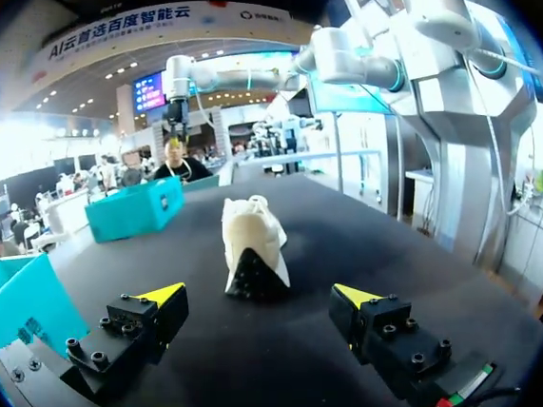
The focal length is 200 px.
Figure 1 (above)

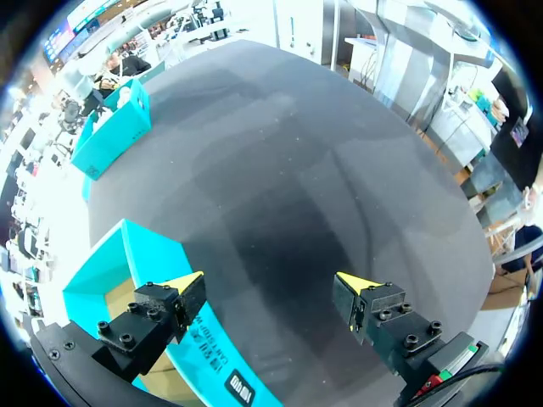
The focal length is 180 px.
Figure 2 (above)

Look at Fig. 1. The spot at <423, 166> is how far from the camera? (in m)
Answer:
Somewhere near 1.73 m.
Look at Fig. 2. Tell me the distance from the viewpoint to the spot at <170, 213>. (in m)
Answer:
0.32 m, roughly.
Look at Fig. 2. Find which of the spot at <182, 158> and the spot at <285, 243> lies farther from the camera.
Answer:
The farther one is the spot at <182, 158>.
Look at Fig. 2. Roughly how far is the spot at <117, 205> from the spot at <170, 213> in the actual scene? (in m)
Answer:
Estimated: 0.21 m.
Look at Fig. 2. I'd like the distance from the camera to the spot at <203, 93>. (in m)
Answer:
Estimated at 0.48 m.
